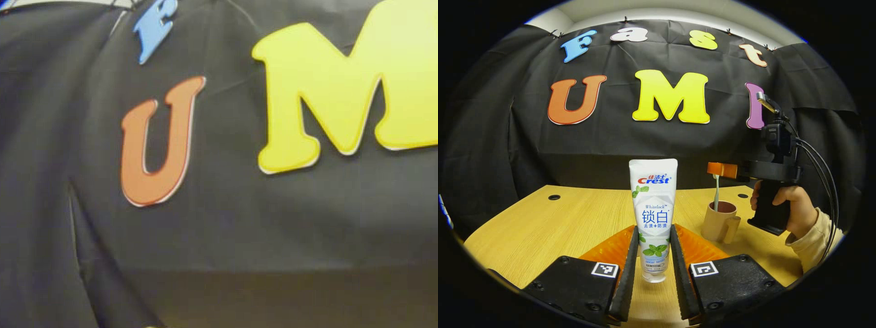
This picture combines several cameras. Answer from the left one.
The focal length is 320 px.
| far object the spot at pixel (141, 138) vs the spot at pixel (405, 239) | The spot at pixel (141, 138) |
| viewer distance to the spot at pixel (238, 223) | 51.5 centimeters |
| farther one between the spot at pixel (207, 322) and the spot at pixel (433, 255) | The spot at pixel (207, 322) |
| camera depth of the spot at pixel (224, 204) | 53.9 centimeters |
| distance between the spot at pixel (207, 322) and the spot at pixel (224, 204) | 26.9 centimeters |
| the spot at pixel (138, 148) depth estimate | 75.2 centimeters |
